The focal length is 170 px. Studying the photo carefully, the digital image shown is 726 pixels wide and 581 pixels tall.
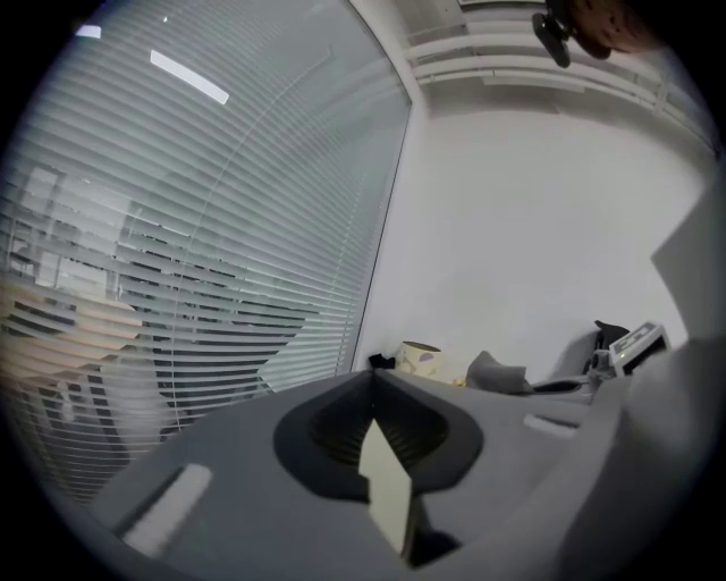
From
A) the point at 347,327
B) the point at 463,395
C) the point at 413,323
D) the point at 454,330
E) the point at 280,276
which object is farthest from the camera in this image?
the point at 413,323

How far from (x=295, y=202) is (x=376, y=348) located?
0.619 m

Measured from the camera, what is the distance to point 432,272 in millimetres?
750

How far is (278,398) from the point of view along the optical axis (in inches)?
2.68

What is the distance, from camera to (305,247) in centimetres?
40.9

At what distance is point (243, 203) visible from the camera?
265 mm

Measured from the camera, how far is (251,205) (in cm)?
27.8

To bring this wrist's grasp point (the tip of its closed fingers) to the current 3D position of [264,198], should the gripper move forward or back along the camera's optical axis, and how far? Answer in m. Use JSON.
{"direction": "forward", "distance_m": 0.187}

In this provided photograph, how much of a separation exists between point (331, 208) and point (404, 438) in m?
0.502

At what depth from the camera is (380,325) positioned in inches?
28.21

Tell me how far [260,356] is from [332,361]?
26.8 centimetres

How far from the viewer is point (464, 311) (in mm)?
661

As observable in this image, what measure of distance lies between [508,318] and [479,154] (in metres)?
0.926

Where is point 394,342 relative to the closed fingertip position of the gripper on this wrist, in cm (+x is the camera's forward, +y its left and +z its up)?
(66.3, -12.7, -19.2)

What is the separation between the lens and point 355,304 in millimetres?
614

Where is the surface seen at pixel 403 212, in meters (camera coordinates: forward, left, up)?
(0.750, -0.178, 0.361)

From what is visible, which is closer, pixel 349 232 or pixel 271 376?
pixel 271 376

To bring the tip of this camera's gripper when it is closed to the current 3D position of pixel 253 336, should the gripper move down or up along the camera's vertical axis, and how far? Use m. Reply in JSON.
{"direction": "down", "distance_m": 0.049}

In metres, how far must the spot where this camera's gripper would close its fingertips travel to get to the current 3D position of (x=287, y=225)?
0.365

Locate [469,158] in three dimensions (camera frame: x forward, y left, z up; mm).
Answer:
(757, -604, 766)

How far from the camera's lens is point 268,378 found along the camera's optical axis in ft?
1.196

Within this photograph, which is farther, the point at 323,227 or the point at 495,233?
the point at 495,233

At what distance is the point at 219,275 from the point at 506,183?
1.190 meters

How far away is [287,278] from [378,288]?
370 mm

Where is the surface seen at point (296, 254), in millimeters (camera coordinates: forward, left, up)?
(390, 165, 84)

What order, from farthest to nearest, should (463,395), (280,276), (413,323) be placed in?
(413,323) → (280,276) → (463,395)
